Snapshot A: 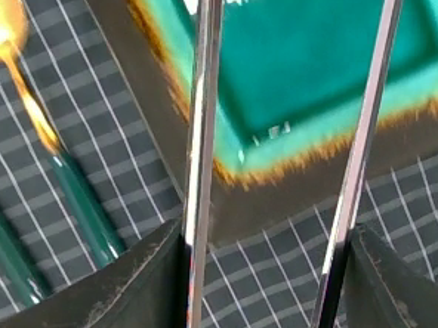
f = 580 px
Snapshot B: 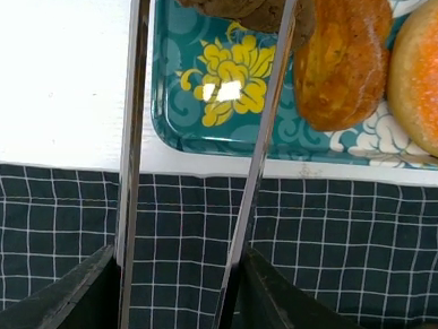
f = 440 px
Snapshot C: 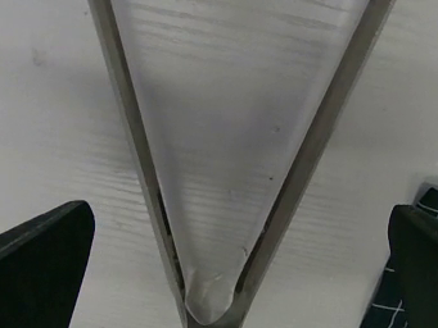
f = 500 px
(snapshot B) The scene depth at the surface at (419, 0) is 28.4 centimetres.
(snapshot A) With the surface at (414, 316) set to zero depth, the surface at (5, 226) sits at 24.8 centimetres.
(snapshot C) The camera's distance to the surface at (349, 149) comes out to 19.7 centimetres.
